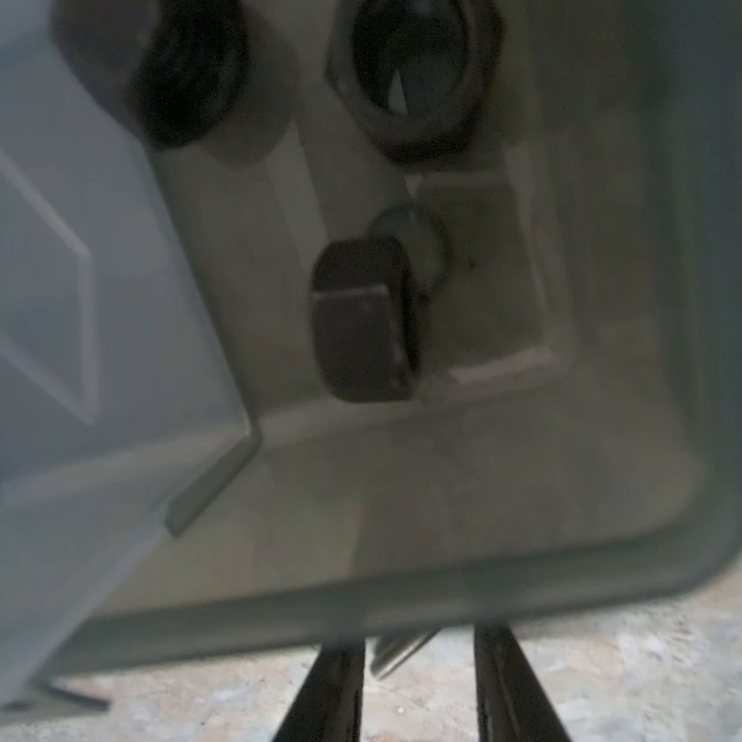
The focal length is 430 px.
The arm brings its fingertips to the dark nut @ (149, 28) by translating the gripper 3 cm to the left, 10 cm up and 0 cm forward.
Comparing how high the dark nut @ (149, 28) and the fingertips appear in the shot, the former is higher.
